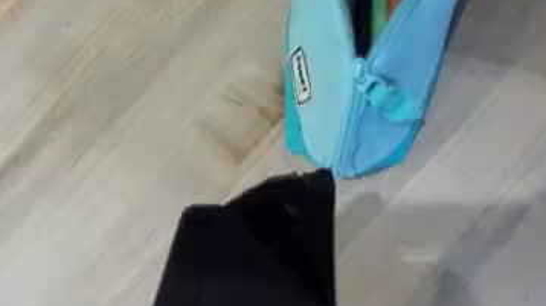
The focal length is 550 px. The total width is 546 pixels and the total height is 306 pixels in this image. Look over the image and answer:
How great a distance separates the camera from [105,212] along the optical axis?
40.3 centimetres

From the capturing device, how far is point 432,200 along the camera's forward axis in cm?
33.9

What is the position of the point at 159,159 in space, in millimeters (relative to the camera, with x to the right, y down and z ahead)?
(-78, 4, 398)

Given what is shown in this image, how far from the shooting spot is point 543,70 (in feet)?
1.088

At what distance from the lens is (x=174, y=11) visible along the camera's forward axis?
41.5 cm

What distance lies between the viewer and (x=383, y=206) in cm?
34.7

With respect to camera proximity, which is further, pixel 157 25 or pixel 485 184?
pixel 157 25

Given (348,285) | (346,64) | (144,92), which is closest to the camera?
(346,64)

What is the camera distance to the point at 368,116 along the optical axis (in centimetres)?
28.3

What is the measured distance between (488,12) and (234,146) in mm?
191

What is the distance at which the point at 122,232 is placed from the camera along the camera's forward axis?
0.397 meters

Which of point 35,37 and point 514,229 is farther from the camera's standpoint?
point 35,37

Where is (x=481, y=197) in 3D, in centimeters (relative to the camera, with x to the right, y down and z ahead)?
(12.8, 2.7, 33.1)

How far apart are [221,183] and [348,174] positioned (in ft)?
0.333

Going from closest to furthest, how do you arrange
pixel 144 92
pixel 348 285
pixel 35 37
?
1. pixel 348 285
2. pixel 144 92
3. pixel 35 37

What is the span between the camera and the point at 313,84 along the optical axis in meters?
0.313

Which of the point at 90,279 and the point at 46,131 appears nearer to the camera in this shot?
the point at 90,279

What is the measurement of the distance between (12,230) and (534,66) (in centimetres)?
37.6

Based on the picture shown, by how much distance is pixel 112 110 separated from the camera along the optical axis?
416 mm

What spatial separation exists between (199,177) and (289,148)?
0.238ft

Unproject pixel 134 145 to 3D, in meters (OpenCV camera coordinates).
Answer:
(-0.096, -0.006, 0.405)

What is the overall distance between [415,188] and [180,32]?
20.2cm

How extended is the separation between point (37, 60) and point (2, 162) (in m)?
0.080
